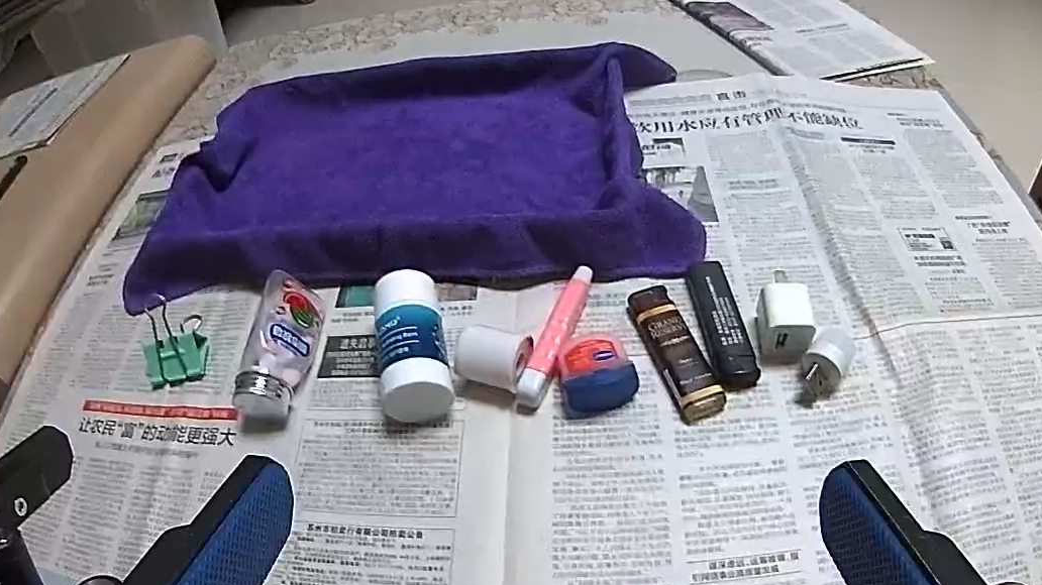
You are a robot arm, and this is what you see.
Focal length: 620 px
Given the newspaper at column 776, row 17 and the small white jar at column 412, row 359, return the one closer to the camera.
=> The small white jar is closest.
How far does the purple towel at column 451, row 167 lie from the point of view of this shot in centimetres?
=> I'd estimate 42.5 centimetres.
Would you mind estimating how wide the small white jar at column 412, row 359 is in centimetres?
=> Something like 3.2 centimetres.
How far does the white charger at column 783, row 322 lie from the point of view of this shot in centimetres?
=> Looks like 28.8 centimetres.
